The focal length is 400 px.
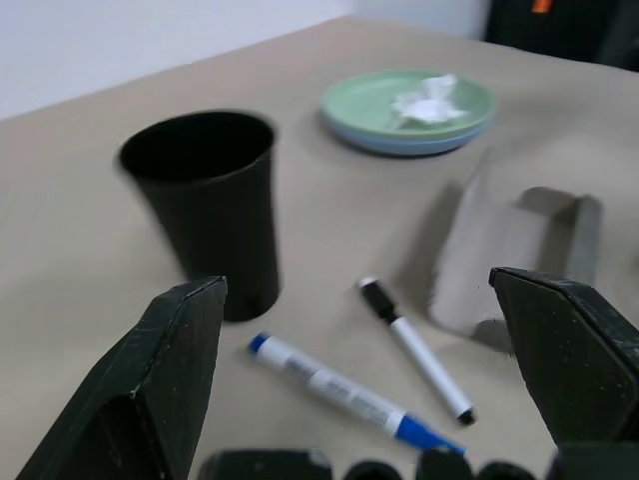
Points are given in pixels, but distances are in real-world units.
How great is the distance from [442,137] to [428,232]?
0.123m

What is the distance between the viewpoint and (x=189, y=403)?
76 millimetres

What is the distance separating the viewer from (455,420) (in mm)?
212

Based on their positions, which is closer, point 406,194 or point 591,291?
point 591,291

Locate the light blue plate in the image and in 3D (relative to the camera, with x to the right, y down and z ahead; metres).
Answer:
(410,146), at (0.089, -0.092, 0.383)

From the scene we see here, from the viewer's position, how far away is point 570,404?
7.4 centimetres

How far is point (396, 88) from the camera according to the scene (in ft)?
1.604

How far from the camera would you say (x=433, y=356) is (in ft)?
0.780

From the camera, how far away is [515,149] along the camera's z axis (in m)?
0.395

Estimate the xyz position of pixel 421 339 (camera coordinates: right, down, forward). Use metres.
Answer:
(0.064, 0.061, 0.246)

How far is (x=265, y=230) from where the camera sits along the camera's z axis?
22.6 centimetres

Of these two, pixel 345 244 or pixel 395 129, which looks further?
pixel 395 129

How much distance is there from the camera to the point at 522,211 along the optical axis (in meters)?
0.319

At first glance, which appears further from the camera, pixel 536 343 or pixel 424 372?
pixel 424 372

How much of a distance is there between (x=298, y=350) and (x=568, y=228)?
22.2 centimetres

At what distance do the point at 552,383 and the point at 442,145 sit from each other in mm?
339

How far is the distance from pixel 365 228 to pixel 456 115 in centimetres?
20.3

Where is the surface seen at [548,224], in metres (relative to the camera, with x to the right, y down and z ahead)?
(0.175, -0.013, 0.299)
